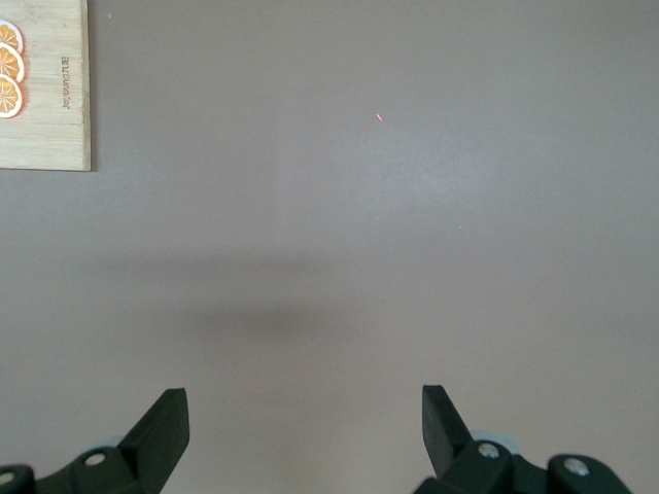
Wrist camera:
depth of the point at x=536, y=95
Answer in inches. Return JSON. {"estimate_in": 21.4}
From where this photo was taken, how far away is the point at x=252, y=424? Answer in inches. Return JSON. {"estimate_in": 24.0}
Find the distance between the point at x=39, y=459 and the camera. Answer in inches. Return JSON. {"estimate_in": 24.7}
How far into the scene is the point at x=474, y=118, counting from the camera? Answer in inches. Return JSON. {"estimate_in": 21.6}
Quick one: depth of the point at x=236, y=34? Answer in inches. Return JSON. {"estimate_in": 21.7}
